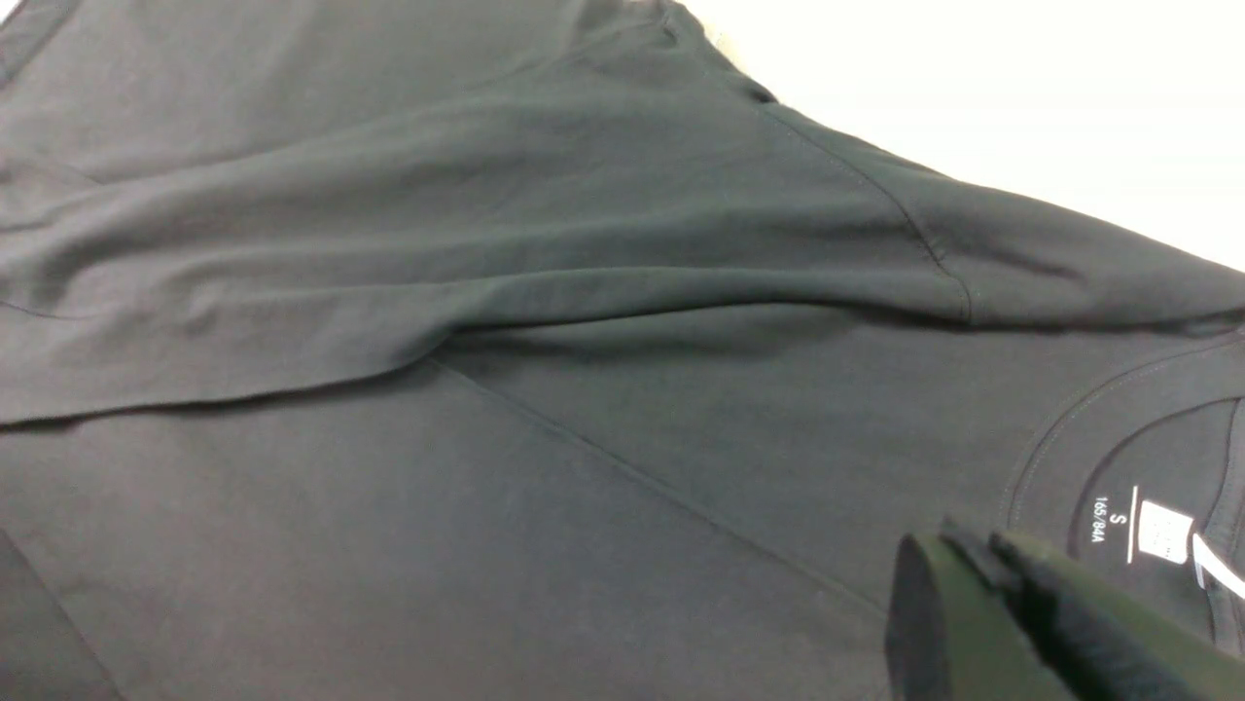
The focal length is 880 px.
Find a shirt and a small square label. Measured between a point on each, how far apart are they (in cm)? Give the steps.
Shirt: at (546, 486), depth ~ 35.5 cm
Small square label: at (1166, 534), depth ~ 32.7 cm
Difference in the image plane ~ 23.2 cm
Depth difference = 35.5 - 32.7 = 2.8 cm
Total distance = sqrt(difference in the image plane**2 + depth difference**2) = sqrt(23.2**2 + 2.8**2) = 23.4 cm
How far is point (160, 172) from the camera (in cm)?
44.5
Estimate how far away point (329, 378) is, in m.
0.384
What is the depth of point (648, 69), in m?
0.440
